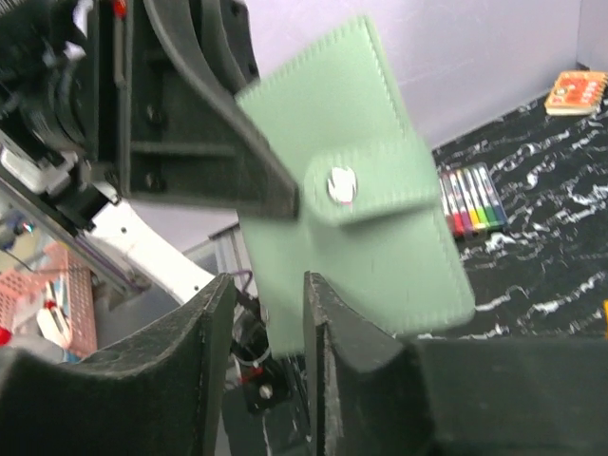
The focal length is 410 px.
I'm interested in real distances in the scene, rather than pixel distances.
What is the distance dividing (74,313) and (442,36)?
0.867 m

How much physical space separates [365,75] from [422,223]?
0.052 metres

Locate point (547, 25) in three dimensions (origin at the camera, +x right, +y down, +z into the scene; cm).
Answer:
(45.4, -37.8, 78.2)

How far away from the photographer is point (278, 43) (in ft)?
2.170

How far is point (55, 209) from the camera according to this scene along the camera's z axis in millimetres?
484

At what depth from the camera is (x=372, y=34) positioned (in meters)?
0.135

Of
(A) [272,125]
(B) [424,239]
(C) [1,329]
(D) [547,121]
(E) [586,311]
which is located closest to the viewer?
(B) [424,239]

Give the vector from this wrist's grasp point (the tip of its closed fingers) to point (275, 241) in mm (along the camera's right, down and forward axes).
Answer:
(2, -14, 10)

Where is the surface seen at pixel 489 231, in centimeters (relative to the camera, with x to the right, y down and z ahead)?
(29.0, 0.5, 65.4)

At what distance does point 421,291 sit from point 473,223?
1.897 feet

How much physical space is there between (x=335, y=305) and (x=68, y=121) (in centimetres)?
19.2

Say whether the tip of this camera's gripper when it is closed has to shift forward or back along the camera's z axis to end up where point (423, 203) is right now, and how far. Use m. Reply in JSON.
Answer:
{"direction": "back", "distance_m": 0.020}

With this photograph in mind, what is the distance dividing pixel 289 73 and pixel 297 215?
52 mm

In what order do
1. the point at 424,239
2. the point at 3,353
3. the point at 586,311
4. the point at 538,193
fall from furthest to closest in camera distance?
the point at 538,193
the point at 586,311
the point at 424,239
the point at 3,353

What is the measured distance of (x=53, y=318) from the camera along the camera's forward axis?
0.819 m

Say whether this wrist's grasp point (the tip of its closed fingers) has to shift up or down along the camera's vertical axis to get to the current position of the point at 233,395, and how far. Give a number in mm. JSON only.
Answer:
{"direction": "down", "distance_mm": 238}

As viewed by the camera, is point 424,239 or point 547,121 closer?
point 424,239

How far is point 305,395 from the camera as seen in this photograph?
0.585 metres

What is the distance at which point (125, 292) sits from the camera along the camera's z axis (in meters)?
0.875

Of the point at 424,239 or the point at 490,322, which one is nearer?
the point at 424,239

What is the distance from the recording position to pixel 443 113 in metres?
0.842

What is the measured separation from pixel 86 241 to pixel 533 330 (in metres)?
0.771

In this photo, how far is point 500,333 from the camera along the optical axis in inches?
21.49

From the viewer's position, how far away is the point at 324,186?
5.38 inches

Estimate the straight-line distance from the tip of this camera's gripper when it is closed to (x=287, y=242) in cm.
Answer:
1.7

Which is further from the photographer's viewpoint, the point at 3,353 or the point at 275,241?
the point at 275,241

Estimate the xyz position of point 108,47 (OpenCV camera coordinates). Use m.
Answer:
(-0.086, -0.079, 0.177)
